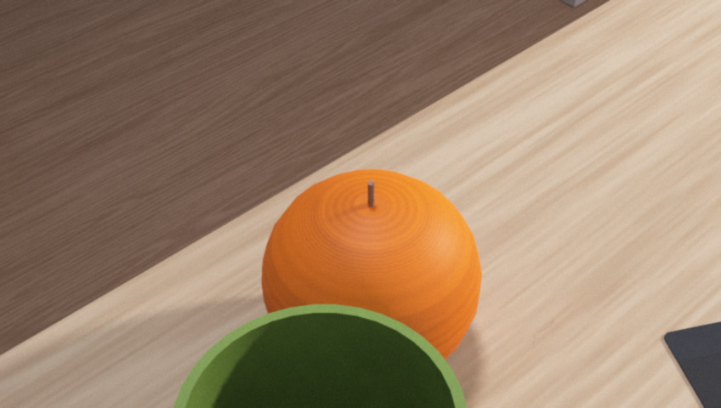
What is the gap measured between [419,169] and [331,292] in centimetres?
14.9

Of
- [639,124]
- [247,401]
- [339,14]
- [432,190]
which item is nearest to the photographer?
[247,401]

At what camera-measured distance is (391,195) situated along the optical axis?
0.329 m

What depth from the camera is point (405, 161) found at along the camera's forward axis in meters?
0.455

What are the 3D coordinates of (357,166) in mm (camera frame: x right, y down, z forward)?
(-1, -18, 452)

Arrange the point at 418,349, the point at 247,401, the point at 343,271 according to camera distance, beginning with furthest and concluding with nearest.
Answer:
1. the point at 343,271
2. the point at 247,401
3. the point at 418,349

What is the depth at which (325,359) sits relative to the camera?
0.277m

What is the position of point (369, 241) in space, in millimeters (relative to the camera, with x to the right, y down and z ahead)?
(3, 13, 316)

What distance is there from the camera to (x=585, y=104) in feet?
1.591

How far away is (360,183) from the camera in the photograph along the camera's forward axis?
13.20 inches

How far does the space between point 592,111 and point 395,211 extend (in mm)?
196

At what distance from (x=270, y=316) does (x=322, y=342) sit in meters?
0.019

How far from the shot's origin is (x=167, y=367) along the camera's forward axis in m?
0.369

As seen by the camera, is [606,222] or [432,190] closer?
[432,190]

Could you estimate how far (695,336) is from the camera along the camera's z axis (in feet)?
1.234

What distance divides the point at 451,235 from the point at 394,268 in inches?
1.06

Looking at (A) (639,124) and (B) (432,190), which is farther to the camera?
(A) (639,124)

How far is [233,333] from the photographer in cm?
25.7

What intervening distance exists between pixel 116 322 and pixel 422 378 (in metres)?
0.170

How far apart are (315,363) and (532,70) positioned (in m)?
0.278

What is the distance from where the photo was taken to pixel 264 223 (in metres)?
0.425

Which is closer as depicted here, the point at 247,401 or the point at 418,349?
the point at 418,349

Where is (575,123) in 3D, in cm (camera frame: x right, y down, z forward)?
(10.8, -4.0, 47.4)
